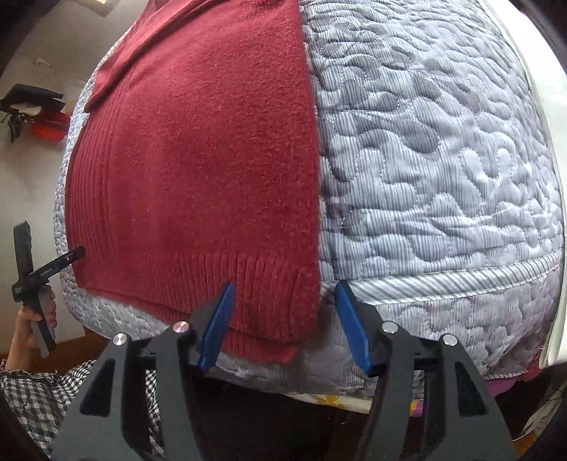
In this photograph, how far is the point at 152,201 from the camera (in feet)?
0.582

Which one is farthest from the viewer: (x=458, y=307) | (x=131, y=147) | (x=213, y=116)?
(x=131, y=147)

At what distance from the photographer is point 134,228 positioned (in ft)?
0.631

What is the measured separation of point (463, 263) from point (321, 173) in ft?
0.371

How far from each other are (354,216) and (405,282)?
0.054 m

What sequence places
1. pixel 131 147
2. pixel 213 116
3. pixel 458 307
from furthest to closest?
1. pixel 131 147
2. pixel 213 116
3. pixel 458 307

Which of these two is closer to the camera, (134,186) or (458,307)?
(458,307)

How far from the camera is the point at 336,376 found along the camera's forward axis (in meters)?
0.144

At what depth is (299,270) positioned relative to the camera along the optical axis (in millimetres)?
135

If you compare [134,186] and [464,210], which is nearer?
[464,210]

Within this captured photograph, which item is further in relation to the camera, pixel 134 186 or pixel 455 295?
pixel 134 186

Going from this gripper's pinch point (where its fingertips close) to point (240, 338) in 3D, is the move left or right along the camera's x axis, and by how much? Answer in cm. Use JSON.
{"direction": "left", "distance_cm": 3.6}

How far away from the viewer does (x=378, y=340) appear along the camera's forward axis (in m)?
0.072

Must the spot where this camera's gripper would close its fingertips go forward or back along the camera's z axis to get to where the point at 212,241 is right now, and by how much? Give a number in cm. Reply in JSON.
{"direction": "forward", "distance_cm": 3.1}

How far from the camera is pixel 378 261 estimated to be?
12.8 cm

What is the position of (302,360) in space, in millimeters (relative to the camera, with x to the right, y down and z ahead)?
(14, 101, 154)

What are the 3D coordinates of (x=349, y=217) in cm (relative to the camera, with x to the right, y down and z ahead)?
(4.1, -1.0, 13.3)

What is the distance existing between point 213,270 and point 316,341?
0.307 ft

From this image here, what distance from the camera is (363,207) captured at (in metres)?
0.128

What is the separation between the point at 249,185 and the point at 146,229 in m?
0.122

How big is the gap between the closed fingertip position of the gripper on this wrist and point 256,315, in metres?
0.033

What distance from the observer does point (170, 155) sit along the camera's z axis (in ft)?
0.534

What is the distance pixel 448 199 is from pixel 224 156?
155 millimetres

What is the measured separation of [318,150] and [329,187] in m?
0.025

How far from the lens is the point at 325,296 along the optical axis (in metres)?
0.140

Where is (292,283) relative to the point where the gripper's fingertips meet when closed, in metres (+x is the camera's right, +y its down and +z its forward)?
(0.003, -0.006, 0.006)

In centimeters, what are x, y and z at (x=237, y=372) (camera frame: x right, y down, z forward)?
(-4.5, 13.2, 17.4)
